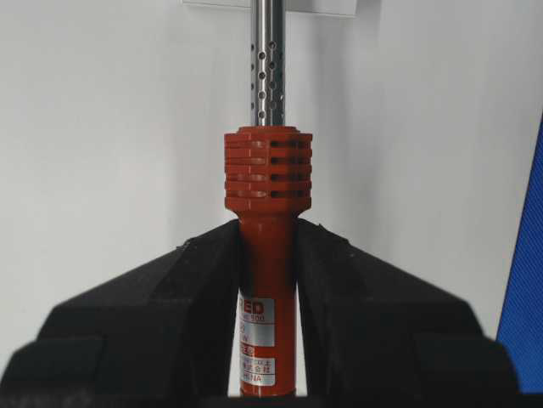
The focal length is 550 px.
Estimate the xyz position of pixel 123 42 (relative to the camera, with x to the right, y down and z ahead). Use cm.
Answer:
(-4.9, -5.7, 18.6)

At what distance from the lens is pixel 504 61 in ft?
0.691

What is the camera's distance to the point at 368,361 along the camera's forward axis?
72mm

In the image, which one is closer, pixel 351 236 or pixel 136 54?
pixel 136 54

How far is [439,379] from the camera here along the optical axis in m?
0.070

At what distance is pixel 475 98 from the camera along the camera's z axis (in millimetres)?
213

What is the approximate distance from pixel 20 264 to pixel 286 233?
0.111 m

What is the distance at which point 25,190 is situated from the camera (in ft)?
0.642

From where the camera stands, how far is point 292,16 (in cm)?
19.2

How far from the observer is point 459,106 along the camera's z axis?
0.699ft

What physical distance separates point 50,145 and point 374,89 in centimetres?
11.8

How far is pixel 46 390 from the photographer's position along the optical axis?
2.61 inches

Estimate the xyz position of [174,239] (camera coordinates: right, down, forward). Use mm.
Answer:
(-36, 10, 210)

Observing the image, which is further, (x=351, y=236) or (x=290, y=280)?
(x=351, y=236)

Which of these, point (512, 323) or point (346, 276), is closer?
point (346, 276)

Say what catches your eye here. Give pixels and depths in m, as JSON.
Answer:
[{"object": "soldering iron", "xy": [265, 254], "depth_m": 0.150}]

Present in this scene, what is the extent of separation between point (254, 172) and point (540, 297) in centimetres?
17.6

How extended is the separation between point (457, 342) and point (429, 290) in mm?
15
